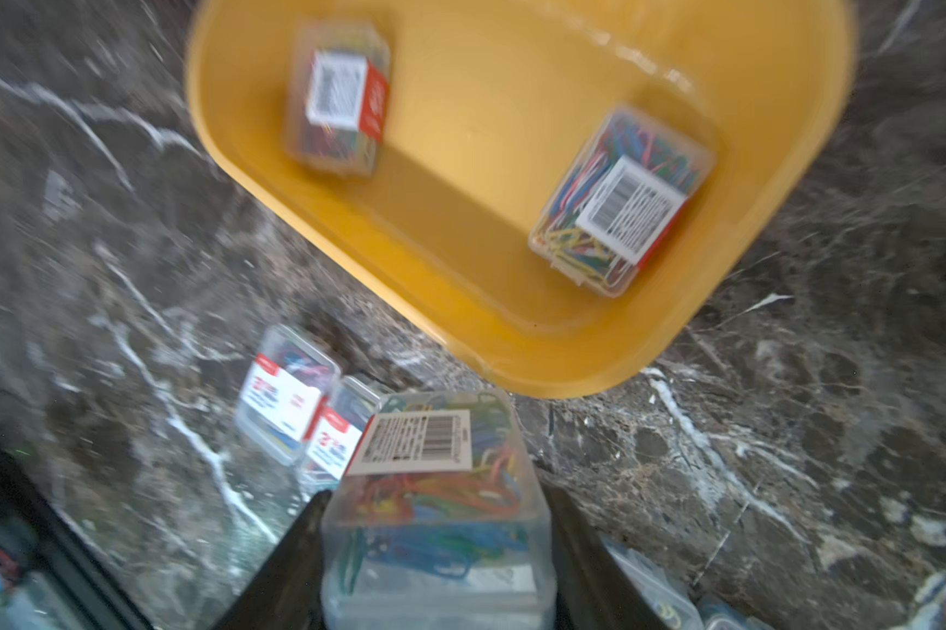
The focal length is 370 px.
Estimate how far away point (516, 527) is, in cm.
7.6
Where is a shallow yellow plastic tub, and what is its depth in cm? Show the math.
Pixel: (729, 54)
Edges: (246, 187), (791, 187)
Size in the image = 791 - 246 = 545 px
Actual size ~ 20.8 cm
Depth = focal length * actual size / size in the image = 370 * 20.8 / 545 = 14.1 cm
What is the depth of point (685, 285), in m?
0.126
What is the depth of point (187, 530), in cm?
28.8
